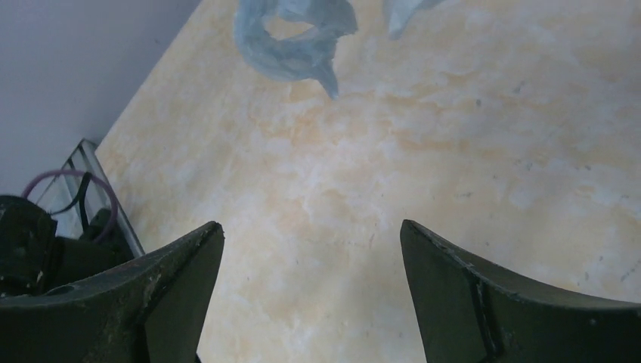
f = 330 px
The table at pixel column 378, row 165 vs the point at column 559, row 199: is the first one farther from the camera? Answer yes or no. yes
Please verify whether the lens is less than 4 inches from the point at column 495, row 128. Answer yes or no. no
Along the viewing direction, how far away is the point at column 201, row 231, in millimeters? 128 millimeters
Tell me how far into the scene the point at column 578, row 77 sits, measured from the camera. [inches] 7.9 inches
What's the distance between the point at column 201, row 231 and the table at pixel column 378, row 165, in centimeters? 15.7 centimeters
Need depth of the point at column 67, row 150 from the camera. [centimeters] 55.9 centimeters
